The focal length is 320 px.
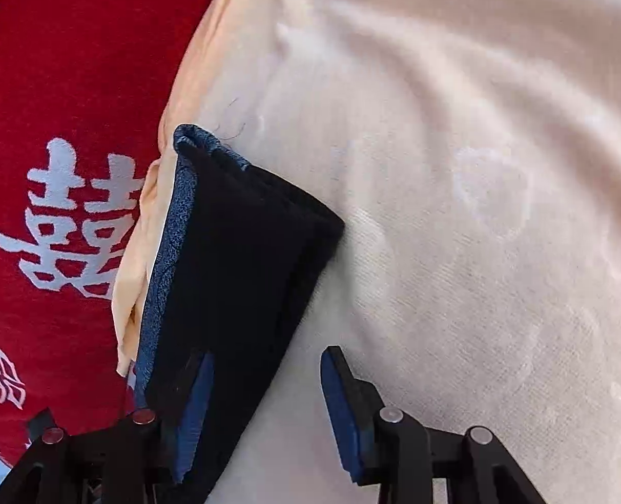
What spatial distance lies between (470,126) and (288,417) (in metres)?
0.163

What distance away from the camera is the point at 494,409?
0.083 meters

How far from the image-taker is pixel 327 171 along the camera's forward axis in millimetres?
150

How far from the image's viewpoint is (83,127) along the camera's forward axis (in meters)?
0.210

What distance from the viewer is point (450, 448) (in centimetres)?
7.0

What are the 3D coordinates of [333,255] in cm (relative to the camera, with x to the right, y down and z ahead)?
(1.0, 0.1, 14.0)

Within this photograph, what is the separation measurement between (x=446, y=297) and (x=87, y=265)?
0.342m

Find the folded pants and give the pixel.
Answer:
(243,255)

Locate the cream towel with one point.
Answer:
(478,183)

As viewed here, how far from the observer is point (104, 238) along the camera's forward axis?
281mm

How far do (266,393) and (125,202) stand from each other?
9.35 inches

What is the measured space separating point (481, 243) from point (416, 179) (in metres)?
0.036

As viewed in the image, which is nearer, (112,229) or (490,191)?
(490,191)

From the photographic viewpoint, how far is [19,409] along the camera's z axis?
386 millimetres

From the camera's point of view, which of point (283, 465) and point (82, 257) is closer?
point (283, 465)

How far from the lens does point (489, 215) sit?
96 millimetres

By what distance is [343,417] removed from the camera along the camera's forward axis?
0.087 meters

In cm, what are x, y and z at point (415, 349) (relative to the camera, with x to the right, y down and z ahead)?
(4.0, 3.5, 10.9)

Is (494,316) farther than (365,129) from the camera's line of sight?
No
